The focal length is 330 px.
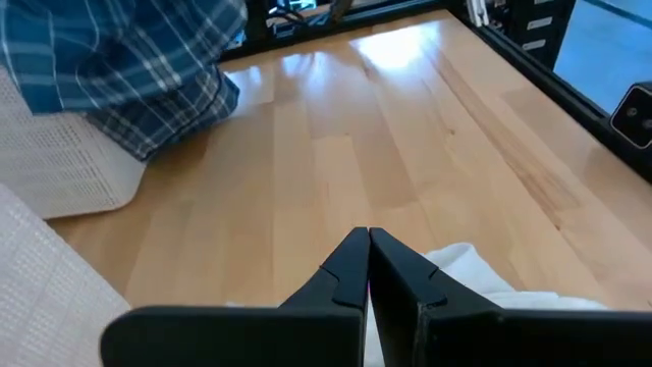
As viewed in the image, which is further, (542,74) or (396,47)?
(396,47)

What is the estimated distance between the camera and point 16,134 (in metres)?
0.294

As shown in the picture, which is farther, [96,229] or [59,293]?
[96,229]

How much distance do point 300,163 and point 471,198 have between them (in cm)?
19.0

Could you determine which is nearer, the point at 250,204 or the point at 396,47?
the point at 250,204

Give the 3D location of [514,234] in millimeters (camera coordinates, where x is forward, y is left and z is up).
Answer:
(277, -157, -40)

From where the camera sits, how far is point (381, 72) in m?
0.502

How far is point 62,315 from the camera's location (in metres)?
0.209

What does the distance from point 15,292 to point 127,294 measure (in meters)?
0.128

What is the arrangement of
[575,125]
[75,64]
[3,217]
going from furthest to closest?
[575,125]
[75,64]
[3,217]

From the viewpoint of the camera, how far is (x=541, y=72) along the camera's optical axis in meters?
0.426

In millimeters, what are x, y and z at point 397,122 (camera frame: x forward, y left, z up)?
(410, -86, 80)

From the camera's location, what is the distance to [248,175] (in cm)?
39.2

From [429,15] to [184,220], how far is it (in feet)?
1.852

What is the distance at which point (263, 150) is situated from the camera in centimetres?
42.2

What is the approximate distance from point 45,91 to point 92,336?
19.3 centimetres

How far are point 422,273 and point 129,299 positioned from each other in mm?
317

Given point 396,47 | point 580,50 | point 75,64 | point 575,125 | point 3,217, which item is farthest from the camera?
point 580,50

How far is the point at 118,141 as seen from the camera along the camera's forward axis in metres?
0.355

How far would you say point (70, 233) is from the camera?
370mm

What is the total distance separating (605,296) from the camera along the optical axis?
232mm

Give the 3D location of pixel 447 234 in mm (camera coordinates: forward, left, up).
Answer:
(288, -104, -42)

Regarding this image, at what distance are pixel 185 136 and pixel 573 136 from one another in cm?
48.1
